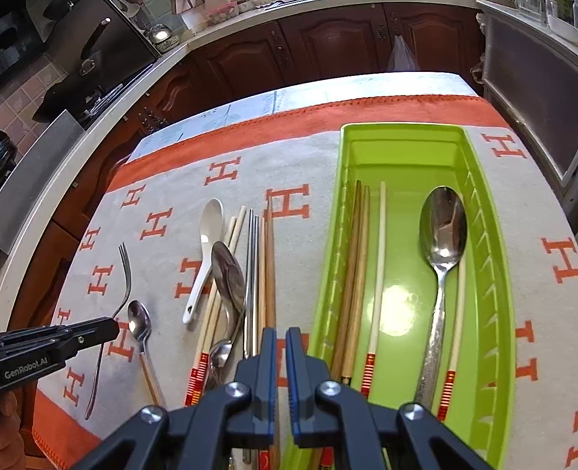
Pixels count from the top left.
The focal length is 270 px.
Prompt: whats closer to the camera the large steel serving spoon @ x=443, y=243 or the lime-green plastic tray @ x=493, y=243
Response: The lime-green plastic tray.

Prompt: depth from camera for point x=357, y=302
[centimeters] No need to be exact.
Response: Around 18 cm.

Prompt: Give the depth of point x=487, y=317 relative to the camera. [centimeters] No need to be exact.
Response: Around 14 cm.

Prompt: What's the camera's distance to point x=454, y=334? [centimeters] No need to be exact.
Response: Around 15 cm.

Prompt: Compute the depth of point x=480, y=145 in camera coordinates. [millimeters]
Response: Around 239 mm.

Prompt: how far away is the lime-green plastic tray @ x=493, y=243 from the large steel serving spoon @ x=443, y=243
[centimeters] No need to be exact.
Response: Around 4 cm.

